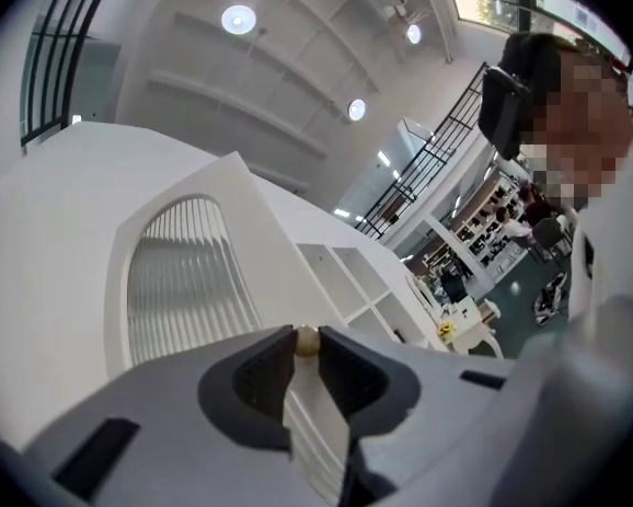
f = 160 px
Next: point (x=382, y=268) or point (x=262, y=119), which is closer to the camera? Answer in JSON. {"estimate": "point (x=382, y=268)"}
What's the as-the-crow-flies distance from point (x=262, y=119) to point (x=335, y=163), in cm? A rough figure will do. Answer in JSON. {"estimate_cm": 275}
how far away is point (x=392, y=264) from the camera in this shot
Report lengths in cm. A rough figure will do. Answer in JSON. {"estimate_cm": 210}
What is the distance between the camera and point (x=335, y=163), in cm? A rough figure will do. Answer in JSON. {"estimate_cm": 511}
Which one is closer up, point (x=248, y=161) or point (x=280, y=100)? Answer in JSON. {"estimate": "point (x=280, y=100)"}
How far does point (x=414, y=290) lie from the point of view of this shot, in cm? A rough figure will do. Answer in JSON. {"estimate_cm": 186}
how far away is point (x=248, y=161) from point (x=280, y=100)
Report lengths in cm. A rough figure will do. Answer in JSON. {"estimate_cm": 181}
